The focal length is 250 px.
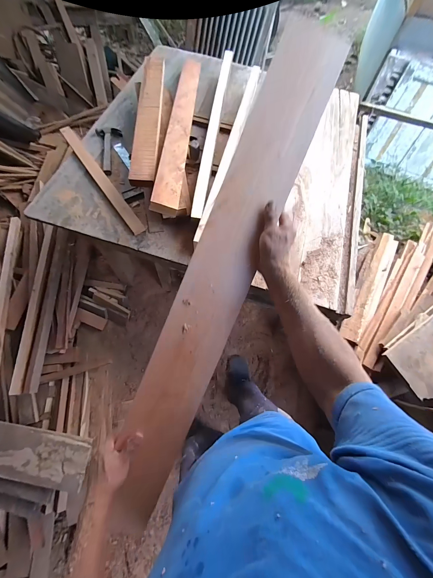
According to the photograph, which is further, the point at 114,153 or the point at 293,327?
the point at 114,153

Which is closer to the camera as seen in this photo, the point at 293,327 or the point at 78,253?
the point at 293,327

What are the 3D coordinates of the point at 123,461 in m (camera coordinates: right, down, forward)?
(-0.176, 0.327, 0.465)

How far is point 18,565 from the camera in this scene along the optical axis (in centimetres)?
117.9

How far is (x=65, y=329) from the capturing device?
1138 mm

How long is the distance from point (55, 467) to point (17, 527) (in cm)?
53.4

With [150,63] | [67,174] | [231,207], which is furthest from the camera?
[150,63]

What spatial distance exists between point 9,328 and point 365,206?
2074mm

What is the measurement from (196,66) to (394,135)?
6.073ft

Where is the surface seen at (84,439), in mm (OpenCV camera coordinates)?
(-594, 675, 1102)

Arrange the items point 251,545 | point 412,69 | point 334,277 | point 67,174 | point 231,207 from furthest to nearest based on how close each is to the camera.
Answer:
point 412,69 → point 67,174 → point 334,277 → point 231,207 → point 251,545

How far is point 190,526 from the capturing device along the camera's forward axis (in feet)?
0.817

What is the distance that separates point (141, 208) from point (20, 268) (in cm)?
95.3

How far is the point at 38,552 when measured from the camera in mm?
1135

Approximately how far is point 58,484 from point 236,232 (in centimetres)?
126.2

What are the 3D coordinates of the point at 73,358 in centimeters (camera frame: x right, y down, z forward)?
(-71.8, 34.5, 122.8)

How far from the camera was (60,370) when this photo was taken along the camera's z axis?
3.935 feet

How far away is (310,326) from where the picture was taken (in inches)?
15.48

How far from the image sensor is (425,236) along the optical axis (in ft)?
4.378

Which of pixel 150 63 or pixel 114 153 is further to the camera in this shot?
pixel 150 63

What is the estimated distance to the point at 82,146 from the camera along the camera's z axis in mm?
1031

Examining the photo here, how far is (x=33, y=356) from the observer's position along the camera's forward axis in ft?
3.567

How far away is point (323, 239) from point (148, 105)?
2.924ft
